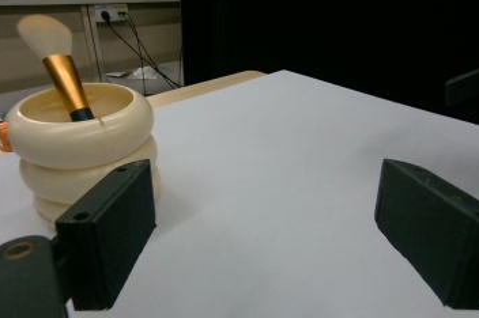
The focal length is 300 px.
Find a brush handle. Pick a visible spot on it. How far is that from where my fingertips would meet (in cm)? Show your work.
Where the fingertips would meet: at (268, 171), depth ≈ 11.2 cm
Brush handle: at (59, 63), depth ≈ 22.5 cm
Ahead = object depth - fingertip depth = 22.5 - 11.2 = 11.3 cm
Right of the fingertips ≈ -15.0 cm
Down from the fingertips ≈ -7.7 cm
Distance = √(ahead² + right² + down²) = √(11.3² + (-15.0)² + (-7.7)²) = 20.3 cm
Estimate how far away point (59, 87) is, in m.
0.227
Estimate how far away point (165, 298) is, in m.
0.196
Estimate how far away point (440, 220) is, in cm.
7.3
